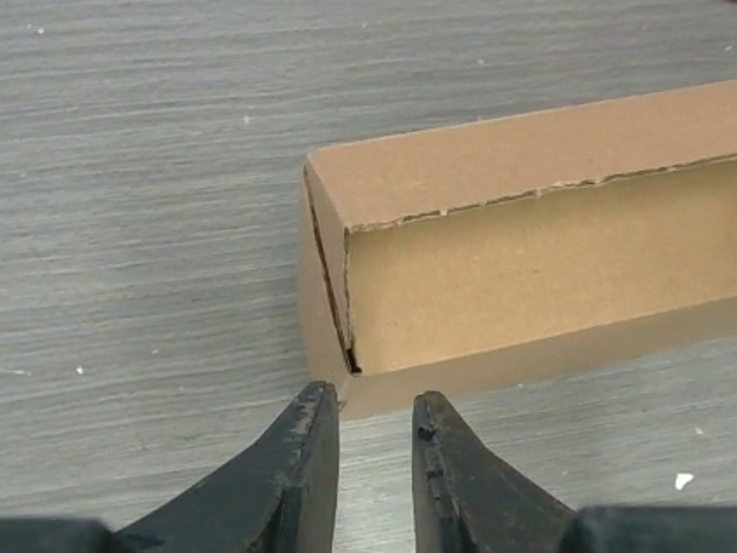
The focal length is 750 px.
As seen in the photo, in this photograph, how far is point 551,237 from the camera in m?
0.20

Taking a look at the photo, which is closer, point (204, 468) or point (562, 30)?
point (204, 468)

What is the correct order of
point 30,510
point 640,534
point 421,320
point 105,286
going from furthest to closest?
point 105,286
point 30,510
point 421,320
point 640,534

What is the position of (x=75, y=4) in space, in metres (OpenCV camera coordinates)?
(-0.160, -0.148, 0.419)

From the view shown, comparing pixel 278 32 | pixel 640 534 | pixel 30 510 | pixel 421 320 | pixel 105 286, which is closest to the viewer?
pixel 640 534

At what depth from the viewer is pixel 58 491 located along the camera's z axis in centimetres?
34.9

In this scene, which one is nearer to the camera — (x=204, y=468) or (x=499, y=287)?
(x=499, y=287)

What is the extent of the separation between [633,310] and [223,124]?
270 mm

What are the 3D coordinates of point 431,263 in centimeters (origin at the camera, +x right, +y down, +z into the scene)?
(1.6, -0.3, 19.4)

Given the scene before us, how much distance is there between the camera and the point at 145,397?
364mm

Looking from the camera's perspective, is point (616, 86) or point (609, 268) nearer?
point (609, 268)

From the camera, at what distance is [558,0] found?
450mm

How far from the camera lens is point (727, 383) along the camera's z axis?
394 millimetres

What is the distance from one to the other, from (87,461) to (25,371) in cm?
5.4

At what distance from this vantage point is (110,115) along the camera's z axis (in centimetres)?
40.3

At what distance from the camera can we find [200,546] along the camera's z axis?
0.07m

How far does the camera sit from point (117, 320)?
37.3 centimetres

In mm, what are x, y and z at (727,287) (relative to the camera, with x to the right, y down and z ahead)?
(99, 3, 205)

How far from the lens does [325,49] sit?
42.6 centimetres

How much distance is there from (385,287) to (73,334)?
0.763 feet

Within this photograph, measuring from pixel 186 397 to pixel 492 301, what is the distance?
0.21 meters

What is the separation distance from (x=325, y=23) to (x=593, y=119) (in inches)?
10.34

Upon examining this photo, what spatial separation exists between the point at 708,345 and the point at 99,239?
32.5 cm
